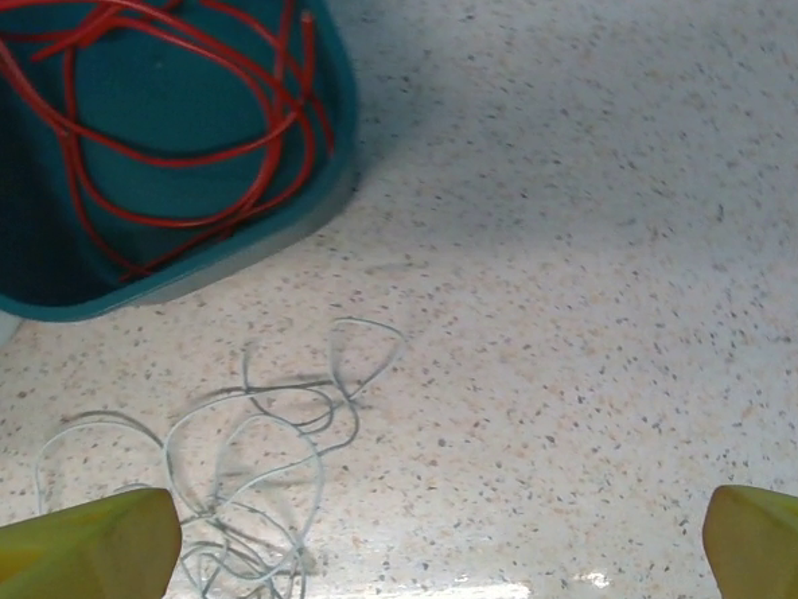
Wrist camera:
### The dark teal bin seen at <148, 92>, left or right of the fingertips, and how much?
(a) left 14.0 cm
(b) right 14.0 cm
(a)

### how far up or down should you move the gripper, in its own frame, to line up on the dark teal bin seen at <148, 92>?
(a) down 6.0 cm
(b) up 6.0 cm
(b)

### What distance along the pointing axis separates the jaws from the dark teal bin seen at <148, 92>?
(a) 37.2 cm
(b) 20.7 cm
(b)

